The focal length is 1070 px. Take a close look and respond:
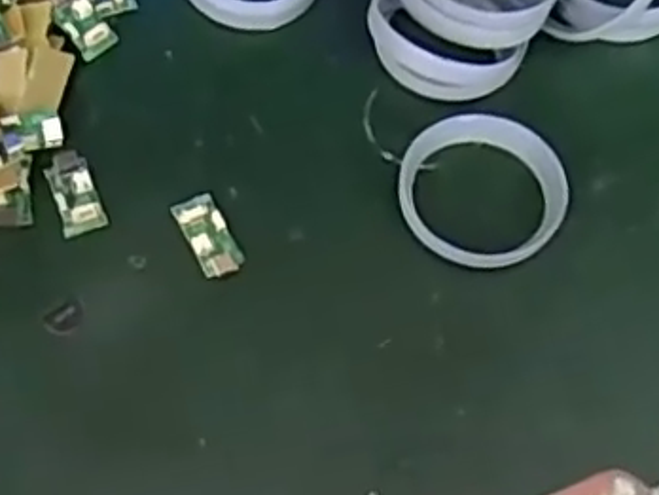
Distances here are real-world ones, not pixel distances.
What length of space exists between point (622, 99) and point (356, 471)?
187mm

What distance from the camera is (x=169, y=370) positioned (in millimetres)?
362

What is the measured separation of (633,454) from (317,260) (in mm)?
124

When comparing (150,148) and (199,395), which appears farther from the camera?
(150,148)

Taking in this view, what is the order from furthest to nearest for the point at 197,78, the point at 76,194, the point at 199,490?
the point at 197,78 > the point at 76,194 > the point at 199,490

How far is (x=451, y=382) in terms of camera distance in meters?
0.374

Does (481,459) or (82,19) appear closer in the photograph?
(481,459)

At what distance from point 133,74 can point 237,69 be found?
0.137 feet

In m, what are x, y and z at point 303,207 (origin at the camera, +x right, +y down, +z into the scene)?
(-0.010, -0.015, 0.398)

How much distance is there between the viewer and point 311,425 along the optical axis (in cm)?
36.3

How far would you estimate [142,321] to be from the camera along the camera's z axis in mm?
366

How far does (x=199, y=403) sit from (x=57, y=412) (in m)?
0.048

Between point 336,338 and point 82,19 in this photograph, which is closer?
point 336,338

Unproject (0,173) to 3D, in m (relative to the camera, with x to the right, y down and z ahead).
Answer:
(-0.120, -0.027, 0.381)

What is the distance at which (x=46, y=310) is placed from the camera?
0.359 meters

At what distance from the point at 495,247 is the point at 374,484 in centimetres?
9.8

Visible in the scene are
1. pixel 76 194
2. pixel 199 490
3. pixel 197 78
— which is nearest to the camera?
pixel 199 490

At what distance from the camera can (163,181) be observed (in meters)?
0.395

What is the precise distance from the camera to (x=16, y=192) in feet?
1.247

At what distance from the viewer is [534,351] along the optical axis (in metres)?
0.382

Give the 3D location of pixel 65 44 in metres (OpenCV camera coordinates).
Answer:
(-0.104, -0.080, 0.412)

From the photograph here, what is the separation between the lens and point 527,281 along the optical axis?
0.391 metres

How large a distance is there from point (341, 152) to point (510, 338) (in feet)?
0.307
